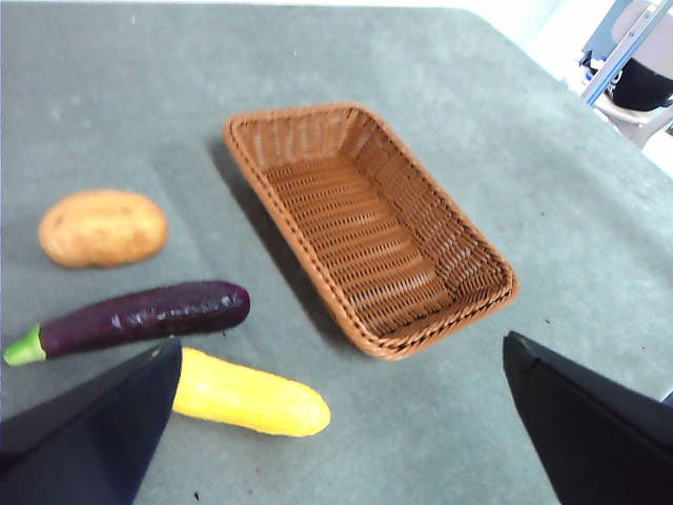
Along the camera's axes (x right, y up, z backward), how many millimeters is the corn from the gripper's fingertips in x, in y, and in z? Make each value positive if it lies on that axis's positive side of the fingertips. -> (-87, -67, -198)
Please determine the vector pointing from the gripper's fingertips to the eggplant, with components in millimeters along the camera axes (x right, y up, z backward). -> (-110, -14, -239)
Express the rounded orange-brown potato's location in a fingertip-centered frame whose axes match the camera (x right, y up, z backward). Units: millimeters. -> (-190, 47, -236)
